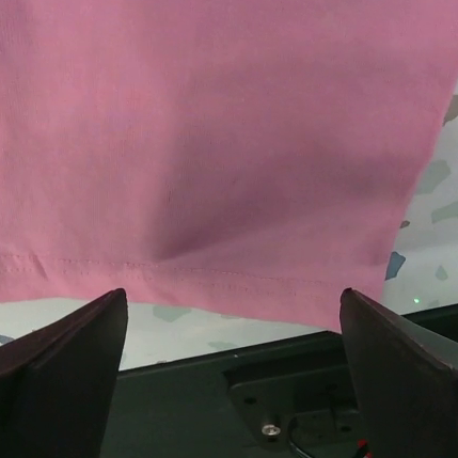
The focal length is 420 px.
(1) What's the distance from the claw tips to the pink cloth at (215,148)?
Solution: Looks like 5.2 cm.
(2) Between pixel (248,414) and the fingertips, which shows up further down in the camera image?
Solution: In the camera image, pixel (248,414) appears further down.
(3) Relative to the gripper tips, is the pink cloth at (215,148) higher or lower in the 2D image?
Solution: In the 2D image, the pink cloth at (215,148) appears higher than the gripper tips.
